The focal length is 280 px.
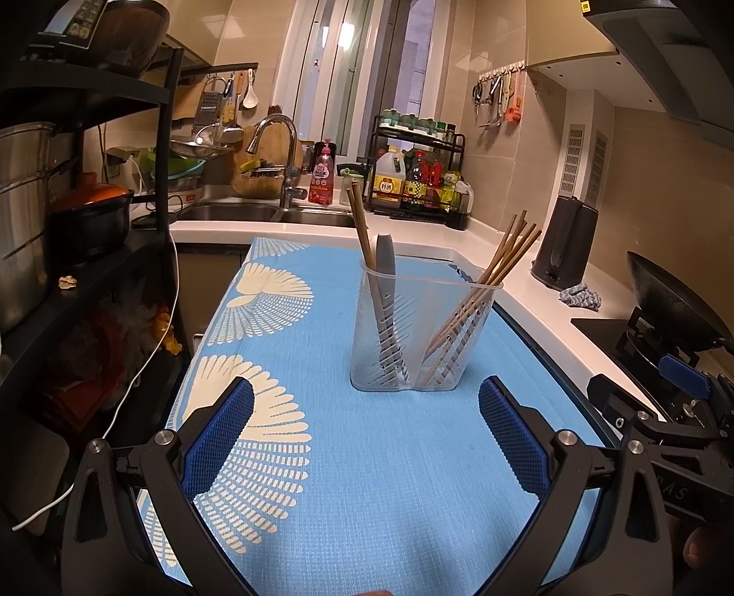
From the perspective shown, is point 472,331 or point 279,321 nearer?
point 472,331

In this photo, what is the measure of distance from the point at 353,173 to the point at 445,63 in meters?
0.778

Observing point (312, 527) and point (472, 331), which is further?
point (472, 331)

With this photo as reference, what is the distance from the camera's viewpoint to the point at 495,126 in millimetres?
865

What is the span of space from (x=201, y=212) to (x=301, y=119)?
2.106 ft

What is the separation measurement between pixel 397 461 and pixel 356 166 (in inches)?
48.48

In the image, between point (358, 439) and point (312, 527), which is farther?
point (358, 439)

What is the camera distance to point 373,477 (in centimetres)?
22.5

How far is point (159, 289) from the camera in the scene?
0.658 meters

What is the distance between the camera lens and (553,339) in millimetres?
407

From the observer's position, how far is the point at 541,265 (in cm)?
66.3

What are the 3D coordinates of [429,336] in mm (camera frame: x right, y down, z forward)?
(67, 42, 302)

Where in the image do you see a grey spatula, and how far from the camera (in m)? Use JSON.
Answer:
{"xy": [386, 275], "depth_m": 0.261}

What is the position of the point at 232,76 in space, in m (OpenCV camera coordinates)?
(-0.600, -0.986, 0.852)

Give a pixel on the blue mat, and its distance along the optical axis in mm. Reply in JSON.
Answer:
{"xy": [367, 482], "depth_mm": 219}

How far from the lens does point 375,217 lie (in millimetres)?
1036

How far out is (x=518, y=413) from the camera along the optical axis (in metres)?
0.077

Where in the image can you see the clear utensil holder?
(425, 330)

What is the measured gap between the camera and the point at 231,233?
660 millimetres

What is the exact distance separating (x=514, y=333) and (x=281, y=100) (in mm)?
1357
